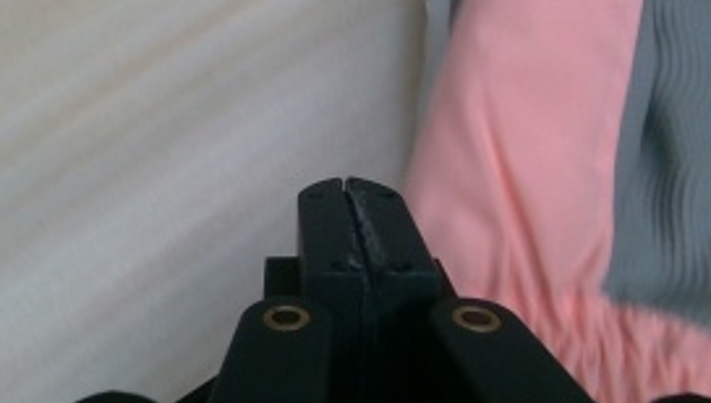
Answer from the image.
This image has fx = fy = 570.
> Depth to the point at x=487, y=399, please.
6.1 centimetres
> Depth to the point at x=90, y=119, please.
14.9 centimetres
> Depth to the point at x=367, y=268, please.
8.3 centimetres
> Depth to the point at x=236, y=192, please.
14.5 centimetres
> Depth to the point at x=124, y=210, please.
14.2 centimetres
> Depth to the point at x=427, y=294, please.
8.1 centimetres
